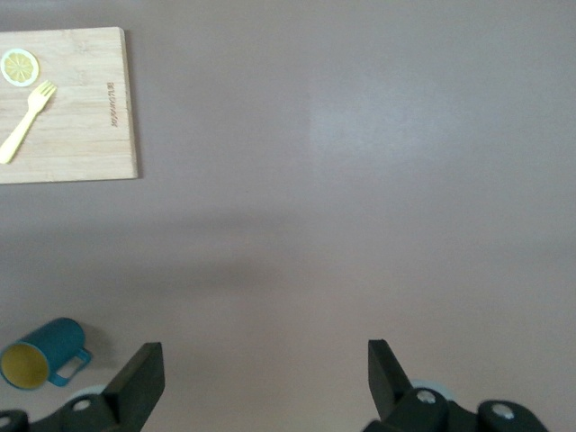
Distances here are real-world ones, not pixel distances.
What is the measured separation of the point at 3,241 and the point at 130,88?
357 millimetres

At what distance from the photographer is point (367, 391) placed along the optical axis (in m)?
0.632

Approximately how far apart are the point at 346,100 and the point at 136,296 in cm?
49.4

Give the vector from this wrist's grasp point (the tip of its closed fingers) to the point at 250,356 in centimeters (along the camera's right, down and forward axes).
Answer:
(-6.1, 19.3, 46.5)

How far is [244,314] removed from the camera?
0.617m

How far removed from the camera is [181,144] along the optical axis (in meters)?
0.576

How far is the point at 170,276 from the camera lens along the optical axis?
2.003ft

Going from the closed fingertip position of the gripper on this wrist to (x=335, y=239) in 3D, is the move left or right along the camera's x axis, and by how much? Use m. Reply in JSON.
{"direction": "right", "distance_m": 0.087}

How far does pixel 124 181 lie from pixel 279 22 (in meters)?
0.363

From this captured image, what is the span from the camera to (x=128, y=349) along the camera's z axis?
2.077ft

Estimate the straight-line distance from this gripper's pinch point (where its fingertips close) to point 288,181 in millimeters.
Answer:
433

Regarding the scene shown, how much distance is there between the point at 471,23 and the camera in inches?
21.03

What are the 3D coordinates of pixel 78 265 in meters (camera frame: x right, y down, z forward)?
(-0.375, 0.084, 0.612)

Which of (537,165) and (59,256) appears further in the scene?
(59,256)

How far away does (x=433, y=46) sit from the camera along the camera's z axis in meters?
0.541

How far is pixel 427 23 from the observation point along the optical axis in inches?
21.11

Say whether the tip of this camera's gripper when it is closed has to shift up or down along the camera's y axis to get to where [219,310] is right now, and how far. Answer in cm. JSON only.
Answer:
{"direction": "down", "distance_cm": 10.5}

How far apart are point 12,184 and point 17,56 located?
0.210 m

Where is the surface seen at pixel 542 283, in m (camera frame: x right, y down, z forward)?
(0.433, 0.114, 0.593)

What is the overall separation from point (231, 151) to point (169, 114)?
0.118 m

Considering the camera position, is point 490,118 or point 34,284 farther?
point 34,284

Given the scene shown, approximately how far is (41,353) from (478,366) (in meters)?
0.727

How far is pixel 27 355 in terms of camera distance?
569mm

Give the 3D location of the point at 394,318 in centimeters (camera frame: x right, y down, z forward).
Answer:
(18.3, 17.7, 61.0)

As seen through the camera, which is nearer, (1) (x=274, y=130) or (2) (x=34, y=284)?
(1) (x=274, y=130)
